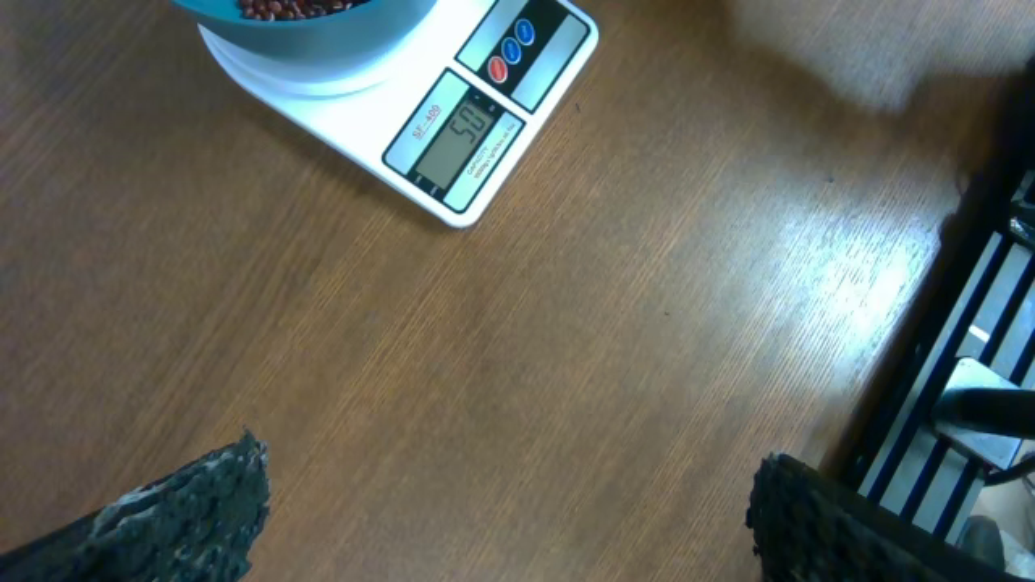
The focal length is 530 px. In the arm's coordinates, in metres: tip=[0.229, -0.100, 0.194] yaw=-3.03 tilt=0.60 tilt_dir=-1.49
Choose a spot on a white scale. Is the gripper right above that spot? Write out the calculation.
White scale: at (432, 115)
Going straight down, the gripper lands at: (507, 403)
Offset right in the picture ~ -0.044 m
Offset up in the picture ~ 0.162 m
Picture right, in the arm's axes = (cos(yaw), sin(yaw)) = (cos(-3.03), sin(-3.03)) = (-0.994, -0.111)
Picture up, in the arm's axes = (-sin(yaw), cos(yaw)) = (0.111, -0.994)
Move = offset right * picture right + offset up * picture up = -0.044 * (-0.994, -0.111) + 0.162 * (0.111, -0.994) = (0.062, -0.156) m
New position = tip + move = (0.229, -0.100) + (0.062, -0.156) = (0.291, -0.256) m
Length of the move = sqrt(0.062**2 + (-0.156)**2) = 0.168 m
Lined up (within 0.02 m)? 0.168 >= 0.02, so no
